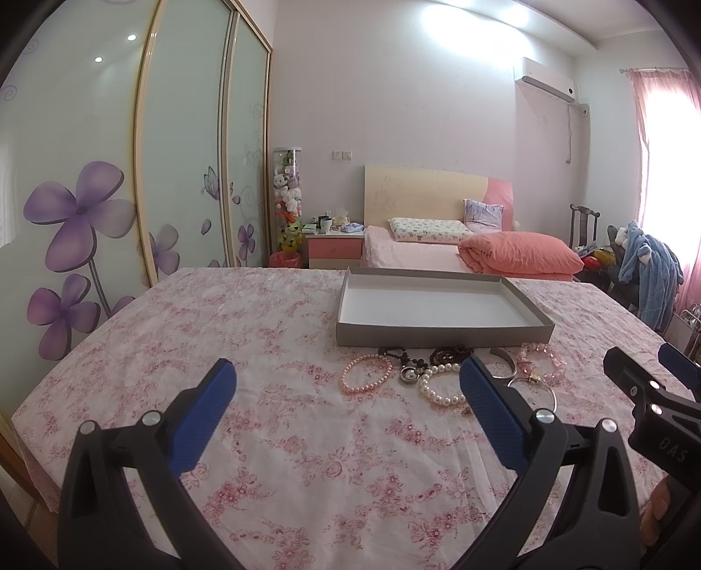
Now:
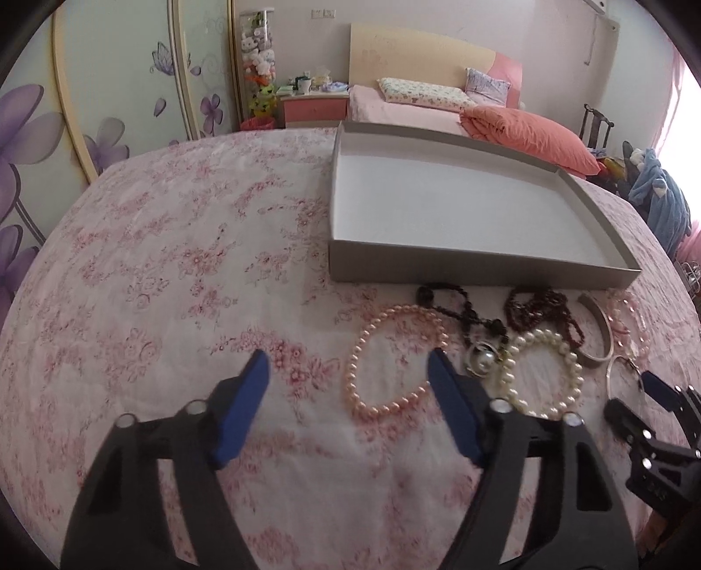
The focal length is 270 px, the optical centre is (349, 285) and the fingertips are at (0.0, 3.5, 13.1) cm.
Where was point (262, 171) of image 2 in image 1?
[301, 295]
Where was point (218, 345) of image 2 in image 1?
[280, 365]
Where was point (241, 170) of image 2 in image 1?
[288, 293]
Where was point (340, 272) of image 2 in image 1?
[341, 340]
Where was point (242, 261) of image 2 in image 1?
[293, 336]
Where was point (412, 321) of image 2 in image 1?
[375, 361]
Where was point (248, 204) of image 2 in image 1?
[294, 311]
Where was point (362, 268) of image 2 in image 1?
[353, 338]
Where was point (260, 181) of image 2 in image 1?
[301, 300]
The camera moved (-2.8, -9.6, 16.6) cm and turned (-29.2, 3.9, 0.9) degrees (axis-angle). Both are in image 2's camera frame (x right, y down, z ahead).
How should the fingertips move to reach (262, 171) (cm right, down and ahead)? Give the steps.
Match in image 1: (301, 295)
Lens distortion: too large to triangulate
Estimated depth: about 25.5 cm
Right of the camera: about -9.2 cm
Down from the camera: about -12.1 cm
From the fingertips = (right, down, depth) - fingertips = (-9.2, -12.1, 25.5) - (0.0, 3.5, 13.1) = (-9.2, -15.6, 12.4) cm
Between the fingers? no
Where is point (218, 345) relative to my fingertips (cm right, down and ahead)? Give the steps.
Match in image 1: (280, 365)
Lens distortion: significant, but it mostly cancels in the depth
Corrected for the turn = (280, 365) rotated by (29.2, -3.9, -0.9) degrees = (261, 226)
Disparity in y = 226 - 345 = -119 px
Pixels from centre = 226 - 285 = -59 px
Depth = (focal length * move down - pixels from centre * move ahead) / disparity = (270 * (-9.6) - (-59) * 16.6) / (-119) = (-2592 - (-979.4)) / (-119) = -1612.6 / (-119) = 13.6 cm
Right of the camera: about -7.4 cm
Down from the camera: about 3.3 cm
From the fingertips = (right, down, depth) - fingertips = (-7.4, 3.3, 13.6) - (0.0, 3.5, 13.1) = (-7.4, -0.2, 0.5) cm
Between the fingers? no
